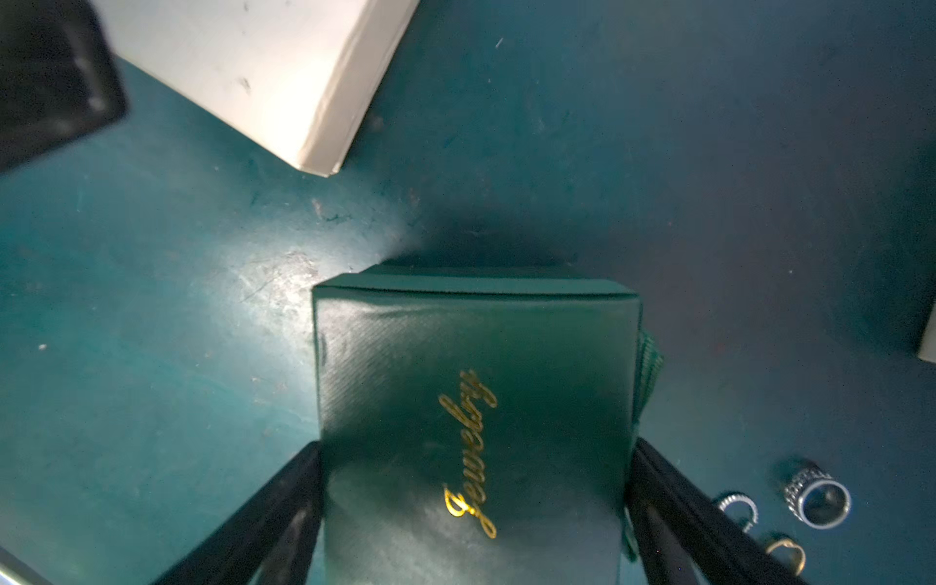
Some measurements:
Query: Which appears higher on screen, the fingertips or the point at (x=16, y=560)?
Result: The fingertips are higher in the shot.
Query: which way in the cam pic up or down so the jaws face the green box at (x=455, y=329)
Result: Looks like up.
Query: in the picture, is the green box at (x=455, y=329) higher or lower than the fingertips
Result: In the picture, the green box at (x=455, y=329) appears higher than the fingertips.
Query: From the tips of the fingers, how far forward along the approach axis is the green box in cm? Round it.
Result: It's 1 centimeter.
